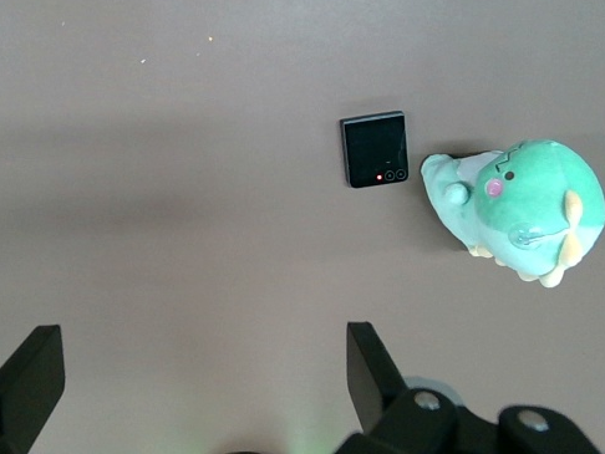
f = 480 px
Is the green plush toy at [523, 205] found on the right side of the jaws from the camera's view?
Yes.
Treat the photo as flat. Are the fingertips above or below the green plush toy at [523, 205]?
Below.
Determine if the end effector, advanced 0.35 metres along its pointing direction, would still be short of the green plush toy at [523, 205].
No.
